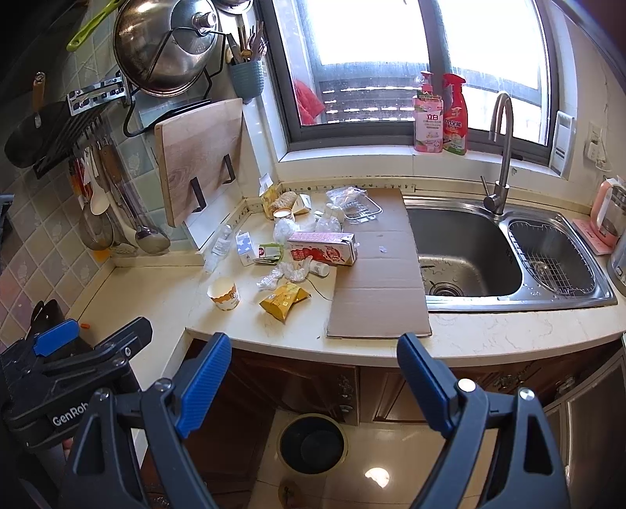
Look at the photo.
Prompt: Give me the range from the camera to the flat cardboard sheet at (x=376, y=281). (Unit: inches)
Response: 16.7 in

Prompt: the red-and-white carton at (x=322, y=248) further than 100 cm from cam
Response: no

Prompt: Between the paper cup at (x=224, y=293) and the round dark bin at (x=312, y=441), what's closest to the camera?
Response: the paper cup

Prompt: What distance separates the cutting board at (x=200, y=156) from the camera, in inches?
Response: 17.0 in

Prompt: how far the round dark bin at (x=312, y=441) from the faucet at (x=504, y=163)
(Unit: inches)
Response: 46.4 in

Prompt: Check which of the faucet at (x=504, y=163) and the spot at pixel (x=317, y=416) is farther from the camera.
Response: the spot at pixel (x=317, y=416)

